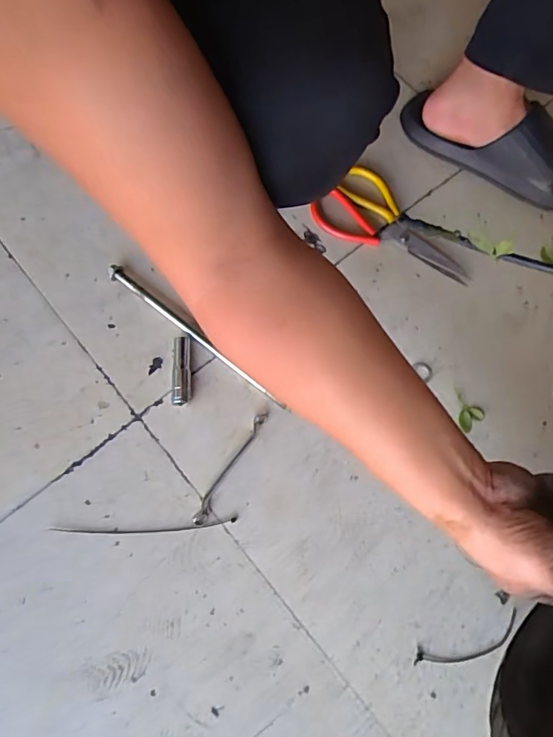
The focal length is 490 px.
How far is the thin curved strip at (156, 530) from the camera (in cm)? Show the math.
Opposite edges: (54, 531), (237, 519)
True size ≈ 19.6 cm
Apparent size = √((237 − 54)² + (531 − 519)²) = 183 px
Depth = focal length × true size ÷ apparent size = 490 × 19.6 ÷ 183 = 52.5 cm
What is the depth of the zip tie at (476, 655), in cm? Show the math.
Opposite edges: (413, 664), (514, 624)
True size ≈ 11.3 cm
Apparent size = √((514 − 413)² + (664 − 624)²) = 109 px
Depth = focal length × true size ÷ apparent size = 490 × 11.3 ÷ 109 = 50.8 cm
